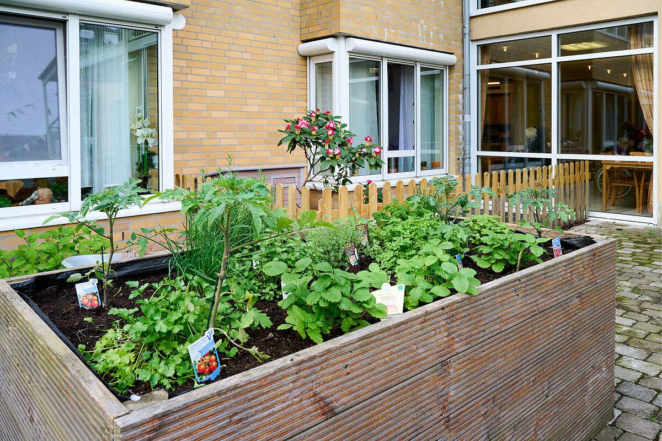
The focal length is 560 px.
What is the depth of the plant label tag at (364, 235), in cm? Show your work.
Edges: (361, 224), (363, 245)
True size ≈ 12.9 cm
Size in the image = √((363 − 361)² + (245 − 224)²) = 21 px
Distance = focal length × true size ÷ size in the image = 560 × 12.9 ÷ 21 = 344.0 cm
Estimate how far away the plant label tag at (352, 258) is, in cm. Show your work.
Edges: (349, 243), (355, 274)
True size ≈ 16.7 cm
Size in the image = √((355 − 349)² + (274 − 243)²) = 32 px
Distance = focal length × true size ÷ size in the image = 560 × 16.7 ÷ 32 = 292.2 cm
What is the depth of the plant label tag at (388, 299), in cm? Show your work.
Edges: (371, 293), (404, 293)
True size ≈ 12.9 cm
Size in the image = 404 − 371 = 33 px
Distance = focal length × true size ÷ size in the image = 560 × 12.9 ÷ 33 = 218.9 cm
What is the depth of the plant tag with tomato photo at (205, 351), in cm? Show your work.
Edges: (205, 331), (214, 379)
True size ≈ 14.7 cm
Size in the image = √((214 − 205)² + (379 − 331)²) = 49 px
Distance = focal length × true size ÷ size in the image = 560 × 14.7 ÷ 49 = 168.0 cm
